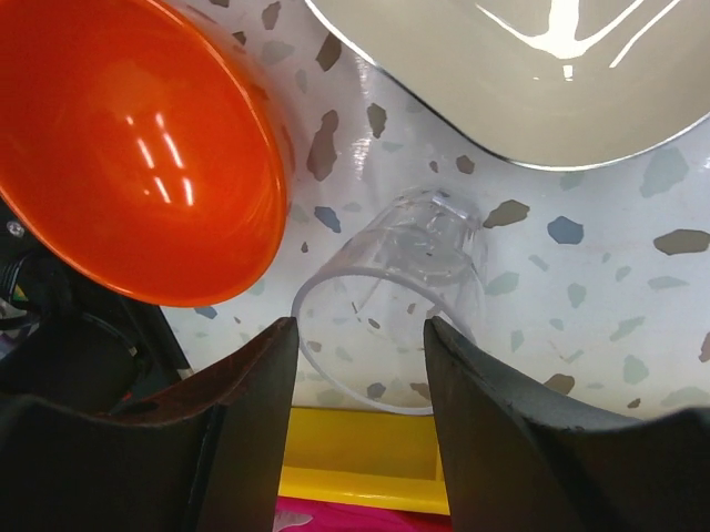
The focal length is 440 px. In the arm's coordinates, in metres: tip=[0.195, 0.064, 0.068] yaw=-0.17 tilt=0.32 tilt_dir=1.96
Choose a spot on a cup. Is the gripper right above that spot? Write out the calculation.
Cup: pixel (358, 315)
Going straight down, the gripper lands at: (385, 232)
Error right in the image ≈ -0.012 m
Error up in the image ≈ -0.050 m
Image right, in the arm's axes = (cos(yaw), sin(yaw)) = (cos(-0.17), sin(-0.17)) = (0.986, -0.169)
Image up, in the arm's axes = (-sin(yaw), cos(yaw)) = (0.169, 0.986)
Move = error right · image right + error up · image up = -0.012 · (0.986, -0.169) + (-0.050) · (0.169, 0.986) = (-0.020, -0.047) m
Target = tip + move = (0.195, 0.064) + (-0.020, -0.047) = (0.175, 0.017) m
Length of the move = √((-0.020)² + (-0.047)²) = 0.051 m
Lined up (within 0.02 m)? 0.051 ≥ 0.02, so no
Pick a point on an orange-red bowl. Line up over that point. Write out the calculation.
Orange-red bowl: pixel (141, 132)
Going straight down, the gripper lands at: (385, 232)
Error right in the image ≈ -0.095 m
Error up in the image ≈ 0.048 m
Image right, in the arm's axes = (cos(yaw), sin(yaw)) = (cos(-0.17), sin(-0.17)) = (0.986, -0.169)
Image up, in the arm's axes = (-sin(yaw), cos(yaw)) = (0.169, 0.986)
Move = error right · image right + error up · image up = -0.095 · (0.986, -0.169) + 0.048 · (0.169, 0.986) = (-0.086, 0.063) m
Target = tip + move = (0.195, 0.064) + (-0.086, 0.063) = (0.109, 0.127) m
Length of the move = √((-0.086)² + 0.063²) = 0.107 m
Lined up already (within 0.02 m)? 0.107 ≥ 0.02, so no
